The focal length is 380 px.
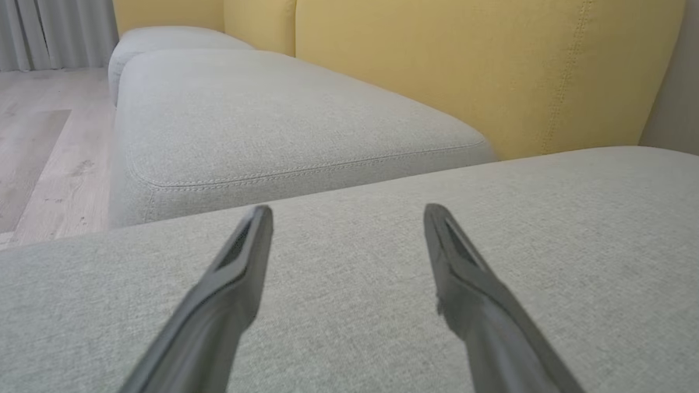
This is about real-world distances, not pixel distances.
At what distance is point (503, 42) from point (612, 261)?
525 millimetres

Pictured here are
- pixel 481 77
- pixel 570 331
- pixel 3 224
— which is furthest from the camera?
pixel 3 224

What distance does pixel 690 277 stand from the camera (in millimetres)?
212

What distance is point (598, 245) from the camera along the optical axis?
0.237 meters

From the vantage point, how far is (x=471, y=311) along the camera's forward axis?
75 mm

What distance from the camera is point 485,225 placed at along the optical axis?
0.257 metres

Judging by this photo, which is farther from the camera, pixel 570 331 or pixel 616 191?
pixel 616 191

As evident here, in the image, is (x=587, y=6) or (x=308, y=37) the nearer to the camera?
(x=587, y=6)

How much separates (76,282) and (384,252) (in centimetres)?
16.6

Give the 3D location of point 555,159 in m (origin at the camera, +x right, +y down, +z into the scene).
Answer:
(0.238, -0.043, 0.438)

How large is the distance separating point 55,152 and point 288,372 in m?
1.559

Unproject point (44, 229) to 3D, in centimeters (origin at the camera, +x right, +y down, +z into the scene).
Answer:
(-73.7, 7.9, 89.4)

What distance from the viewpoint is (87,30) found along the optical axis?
2.804 m

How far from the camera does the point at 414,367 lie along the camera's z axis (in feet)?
0.490

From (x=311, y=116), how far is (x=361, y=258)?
0.381m

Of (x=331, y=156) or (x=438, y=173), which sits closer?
(x=438, y=173)

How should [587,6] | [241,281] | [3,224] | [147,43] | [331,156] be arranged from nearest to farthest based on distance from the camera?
1. [241,281]
2. [331,156]
3. [587,6]
4. [3,224]
5. [147,43]

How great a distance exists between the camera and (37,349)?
151mm

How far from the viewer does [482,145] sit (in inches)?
24.13

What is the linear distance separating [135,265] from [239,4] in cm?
215.7

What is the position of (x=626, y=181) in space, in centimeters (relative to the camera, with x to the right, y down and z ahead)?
(25.9, -1.4, 35.0)

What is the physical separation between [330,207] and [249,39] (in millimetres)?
1875

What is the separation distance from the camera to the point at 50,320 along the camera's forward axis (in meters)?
0.168
